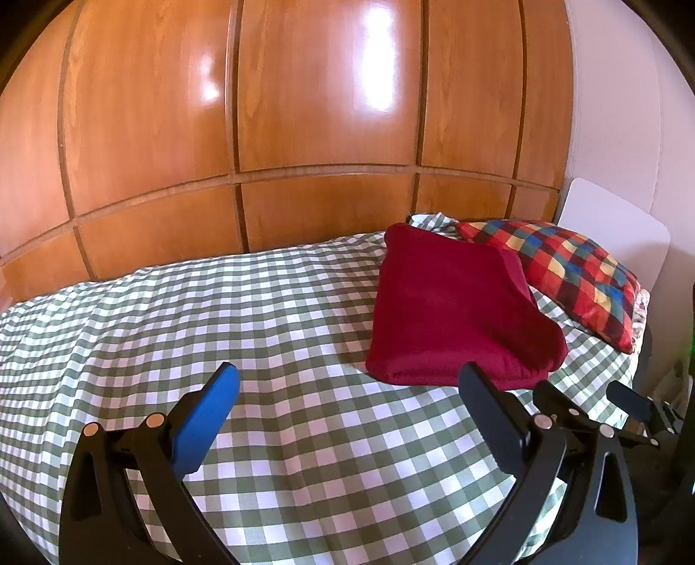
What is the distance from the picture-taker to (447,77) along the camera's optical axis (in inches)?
16.90

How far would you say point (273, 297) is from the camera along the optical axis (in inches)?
14.34

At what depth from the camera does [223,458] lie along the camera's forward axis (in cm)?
17.3

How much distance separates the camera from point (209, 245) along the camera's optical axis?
49.9 cm

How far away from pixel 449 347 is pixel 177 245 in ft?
1.73

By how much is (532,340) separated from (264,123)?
1.716ft

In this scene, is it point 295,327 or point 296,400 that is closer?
point 296,400

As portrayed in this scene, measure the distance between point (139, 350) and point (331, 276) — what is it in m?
0.30

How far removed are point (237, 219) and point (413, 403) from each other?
0.46 meters

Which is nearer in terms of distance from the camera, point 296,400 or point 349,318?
point 296,400

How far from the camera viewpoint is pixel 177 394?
21.8 centimetres

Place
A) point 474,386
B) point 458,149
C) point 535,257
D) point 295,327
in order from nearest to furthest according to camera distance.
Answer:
point 474,386 < point 295,327 < point 535,257 < point 458,149

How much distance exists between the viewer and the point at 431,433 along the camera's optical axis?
0.20m

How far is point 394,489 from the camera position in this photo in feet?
0.52

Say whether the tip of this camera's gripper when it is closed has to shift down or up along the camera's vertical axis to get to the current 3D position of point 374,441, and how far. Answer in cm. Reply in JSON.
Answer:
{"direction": "down", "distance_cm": 9.0}

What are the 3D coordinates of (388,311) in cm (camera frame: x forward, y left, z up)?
(27.2, -4.5, -2.1)

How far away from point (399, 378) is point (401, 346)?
0.03 meters

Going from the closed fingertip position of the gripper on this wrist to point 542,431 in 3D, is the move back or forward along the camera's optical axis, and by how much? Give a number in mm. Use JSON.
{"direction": "back", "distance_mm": 76}

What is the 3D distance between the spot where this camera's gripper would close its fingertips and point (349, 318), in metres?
0.20

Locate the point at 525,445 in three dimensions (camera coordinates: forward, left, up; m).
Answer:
(0.055, -0.052, -0.045)

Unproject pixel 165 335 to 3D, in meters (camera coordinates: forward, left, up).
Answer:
(0.284, 0.232, -0.057)

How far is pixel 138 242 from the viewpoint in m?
0.43

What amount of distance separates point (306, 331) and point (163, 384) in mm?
179

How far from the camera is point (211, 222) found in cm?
47.6

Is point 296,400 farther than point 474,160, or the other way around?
point 474,160

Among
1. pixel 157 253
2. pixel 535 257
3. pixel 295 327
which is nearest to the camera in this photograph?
pixel 295 327

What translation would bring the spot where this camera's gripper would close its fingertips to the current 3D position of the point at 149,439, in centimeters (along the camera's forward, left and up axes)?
(-7.7, 5.8, -1.0)
